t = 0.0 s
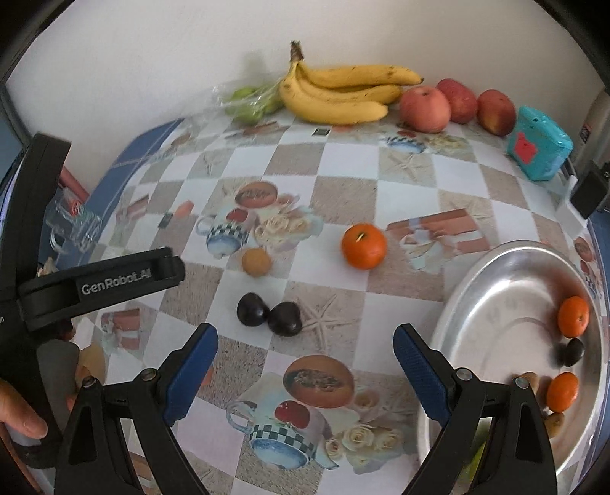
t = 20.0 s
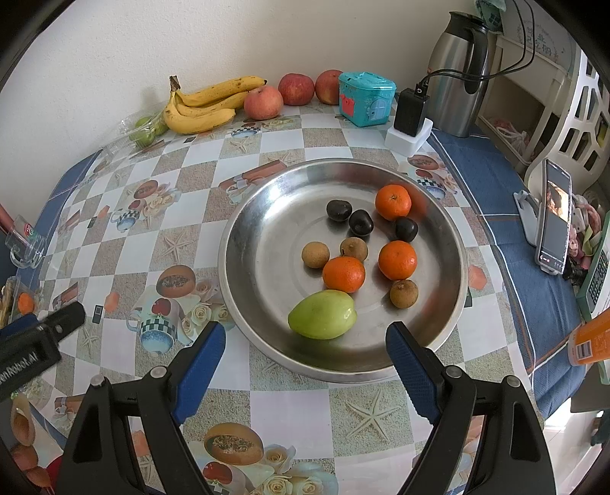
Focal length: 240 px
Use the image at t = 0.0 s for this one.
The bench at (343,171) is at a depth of 24 centimeters.
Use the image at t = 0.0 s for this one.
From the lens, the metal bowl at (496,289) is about 15 centimeters away.
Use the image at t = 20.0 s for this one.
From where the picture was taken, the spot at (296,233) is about 25 centimeters away.
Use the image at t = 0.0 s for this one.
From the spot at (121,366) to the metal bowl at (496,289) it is 39 centimeters.
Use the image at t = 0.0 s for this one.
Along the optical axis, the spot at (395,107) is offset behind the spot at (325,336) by 12 centimeters.
